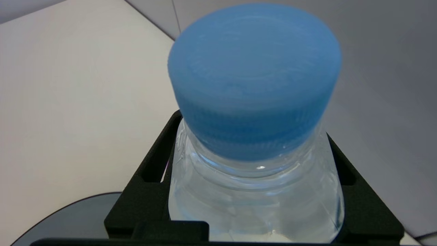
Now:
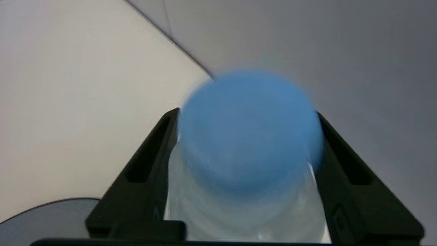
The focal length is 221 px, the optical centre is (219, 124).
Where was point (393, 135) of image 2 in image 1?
[382, 135]
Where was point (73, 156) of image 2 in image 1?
[105, 160]
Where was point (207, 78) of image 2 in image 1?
hidden
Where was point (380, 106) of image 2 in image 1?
[370, 111]
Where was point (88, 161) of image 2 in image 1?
[118, 165]
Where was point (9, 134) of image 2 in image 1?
[47, 143]
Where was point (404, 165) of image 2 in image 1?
[393, 160]
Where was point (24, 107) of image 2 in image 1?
[56, 118]
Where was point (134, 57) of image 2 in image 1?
[150, 69]
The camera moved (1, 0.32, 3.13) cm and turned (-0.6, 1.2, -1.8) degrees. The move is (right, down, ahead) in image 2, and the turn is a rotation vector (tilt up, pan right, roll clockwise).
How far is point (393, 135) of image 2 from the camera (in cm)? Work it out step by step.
In image 1: (382, 135)
Lens distortion: small
With the camera's turn undone = (382, 135) rotated by (0.6, -1.2, 1.8) degrees = (374, 137)
Shift in x = 374 - 393 = -19 px
Pixels from centre = 374 - 219 = 155 px
Depth = (focal length * move right - pixels from centre * move ahead) / shift = (221 * 1 - 155 * 3.13) / (-19) = (221 - 485.15) / (-19) = -264.15 / (-19) = 13.9 cm
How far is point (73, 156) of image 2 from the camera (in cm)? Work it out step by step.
In image 1: (105, 160)
Lens distortion: small
With the camera's turn undone = (105, 160) rotated by (0.6, -1.2, 1.8) degrees = (98, 154)
Shift in x = 98 - 73 = 25 px
Pixels from centre = 98 - 219 = -121 px
Depth = (focal length * move right - pixels from centre * move ahead) / shift = (221 * 1 - (-121) * 3.13) / 25 = (221 - (-378.73)) / 25 = 599.73 / 25 = 24.0 cm
